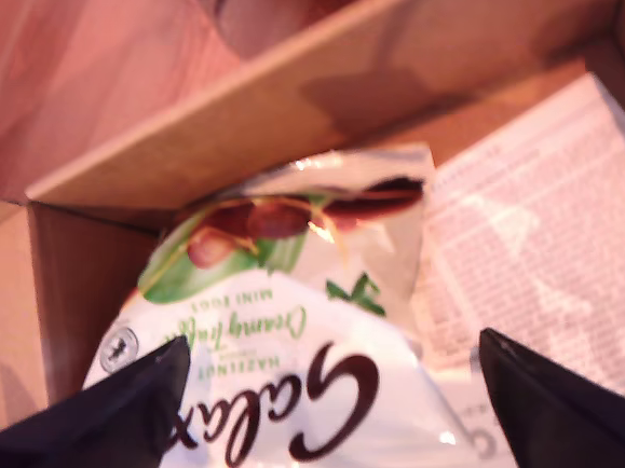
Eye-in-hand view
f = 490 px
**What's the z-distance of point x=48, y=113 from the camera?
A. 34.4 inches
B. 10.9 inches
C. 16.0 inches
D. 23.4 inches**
B

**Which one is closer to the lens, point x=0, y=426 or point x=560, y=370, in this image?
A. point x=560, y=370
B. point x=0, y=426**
A

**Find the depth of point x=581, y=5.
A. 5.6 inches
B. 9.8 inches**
A

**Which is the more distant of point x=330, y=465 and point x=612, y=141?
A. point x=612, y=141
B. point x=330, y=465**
A

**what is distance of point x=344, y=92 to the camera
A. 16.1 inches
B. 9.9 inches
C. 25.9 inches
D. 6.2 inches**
D

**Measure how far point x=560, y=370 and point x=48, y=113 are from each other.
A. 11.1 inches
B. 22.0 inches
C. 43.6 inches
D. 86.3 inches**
A

